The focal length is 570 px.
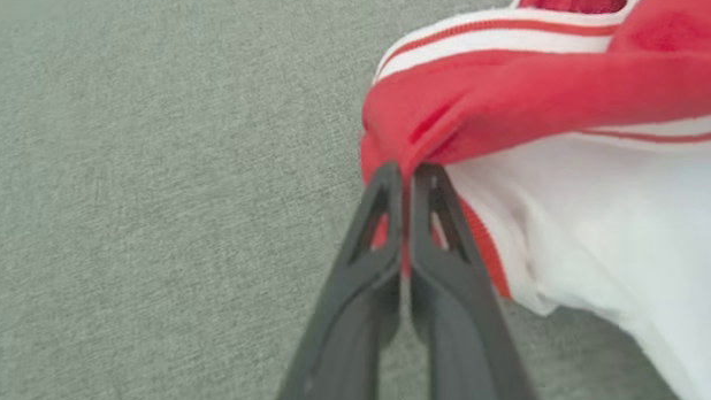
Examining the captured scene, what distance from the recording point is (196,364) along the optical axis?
17.1cm

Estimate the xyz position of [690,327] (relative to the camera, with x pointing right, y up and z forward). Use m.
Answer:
(0.069, -0.026, 0.116)

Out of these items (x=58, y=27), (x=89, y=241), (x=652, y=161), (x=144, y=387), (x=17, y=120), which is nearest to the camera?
(x=652, y=161)

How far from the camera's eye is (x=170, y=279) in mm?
186

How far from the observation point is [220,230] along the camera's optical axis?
0.628 feet

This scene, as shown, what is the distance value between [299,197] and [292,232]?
0.52 inches

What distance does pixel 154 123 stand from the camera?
228mm

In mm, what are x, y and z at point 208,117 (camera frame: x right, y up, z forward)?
(-57, 32, 222)

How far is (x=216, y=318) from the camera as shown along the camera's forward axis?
0.18 m

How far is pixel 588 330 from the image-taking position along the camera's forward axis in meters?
0.15

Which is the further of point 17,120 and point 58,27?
point 58,27

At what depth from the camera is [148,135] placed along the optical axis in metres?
0.22

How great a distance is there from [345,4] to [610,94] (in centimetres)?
17.0

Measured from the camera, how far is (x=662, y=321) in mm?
115

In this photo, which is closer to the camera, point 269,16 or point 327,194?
point 327,194

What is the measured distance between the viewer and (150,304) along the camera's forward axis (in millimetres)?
183

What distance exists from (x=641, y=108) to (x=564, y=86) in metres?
0.01

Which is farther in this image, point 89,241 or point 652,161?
point 89,241

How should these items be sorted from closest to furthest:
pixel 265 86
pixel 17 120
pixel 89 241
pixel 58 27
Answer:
pixel 89 241 < pixel 265 86 < pixel 17 120 < pixel 58 27

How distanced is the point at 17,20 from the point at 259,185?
220 mm

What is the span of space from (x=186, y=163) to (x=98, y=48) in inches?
4.10

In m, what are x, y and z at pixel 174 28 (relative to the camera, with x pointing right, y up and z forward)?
(-0.087, 0.082, 0.266)
